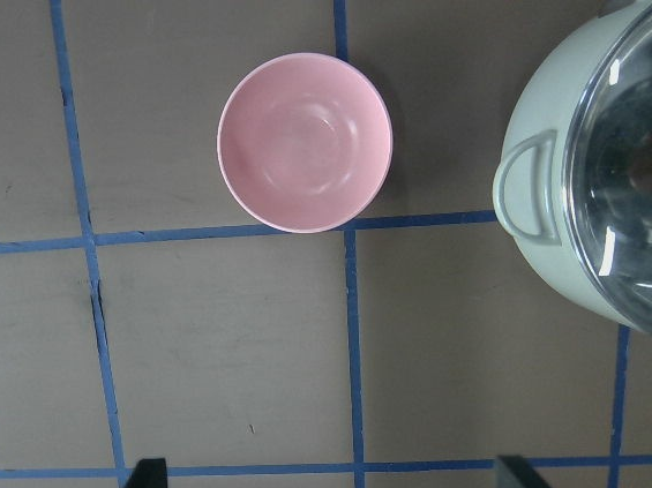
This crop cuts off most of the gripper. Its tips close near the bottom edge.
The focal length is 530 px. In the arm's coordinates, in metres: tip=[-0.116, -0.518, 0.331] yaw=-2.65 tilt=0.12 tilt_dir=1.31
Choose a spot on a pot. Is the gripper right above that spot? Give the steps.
Pot: at (574, 175)
Going straight down, the gripper lands at: (329, 272)
Offset right in the image ≈ 0.150 m
Offset up in the image ≈ 0.085 m
Image right, in the arm's axes = (cos(yaw), sin(yaw)) = (cos(-2.65), sin(-2.65)) = (-0.882, -0.472)
Image up, in the arm's axes = (-sin(yaw), cos(yaw)) = (0.472, -0.882)
Move = offset right × image right + offset up × image up = 0.150 × (-0.882, -0.472) + 0.085 × (0.472, -0.882) = (-0.092, -0.146) m
New position = tip + move = (-0.116, -0.518) + (-0.092, -0.146) = (-0.208, -0.664) m
Distance to move = √((-0.092)² + (-0.146)²) = 0.173 m
Lined up (within 0.02 m)? 0.173 ≥ 0.02, so no
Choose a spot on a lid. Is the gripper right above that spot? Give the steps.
Lid: at (609, 143)
Going straight down, the gripper lands at: (329, 272)
Offset right in the image ≈ 0.209 m
Offset up in the image ≈ 0.108 m
Image right, in the arm's axes = (cos(yaw), sin(yaw)) = (cos(-2.65), sin(-2.65)) = (-0.882, -0.472)
Image up, in the arm's axes = (-sin(yaw), cos(yaw)) = (0.472, -0.882)
Move = offset right × image right + offset up × image up = 0.209 × (-0.882, -0.472) + 0.108 × (0.472, -0.882) = (-0.133, -0.194) m
New position = tip + move = (-0.116, -0.518) + (-0.133, -0.194) = (-0.249, -0.712) m
Distance to move = √((-0.133)² + (-0.194)²) = 0.235 m
Lined up (within 0.02 m)? 0.235 ≥ 0.02, so no
